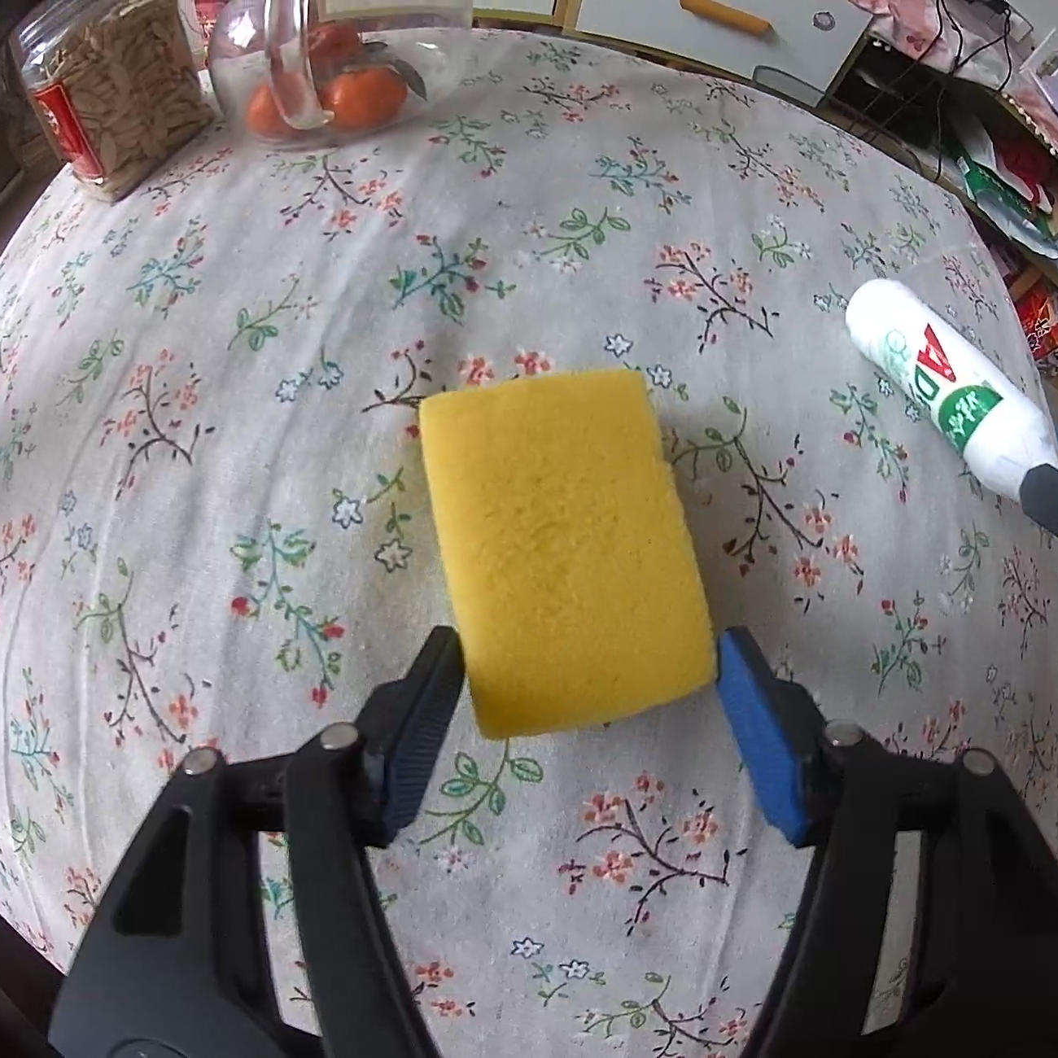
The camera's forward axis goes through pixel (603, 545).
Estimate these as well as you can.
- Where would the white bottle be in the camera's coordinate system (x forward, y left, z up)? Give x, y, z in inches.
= [5.4, -6.1, 1.1]
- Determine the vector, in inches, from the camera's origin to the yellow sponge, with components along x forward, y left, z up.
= [4.4, 0.1, -0.5]
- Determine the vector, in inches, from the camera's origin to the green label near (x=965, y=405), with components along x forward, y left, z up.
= [5.8, -5.7, 1.6]
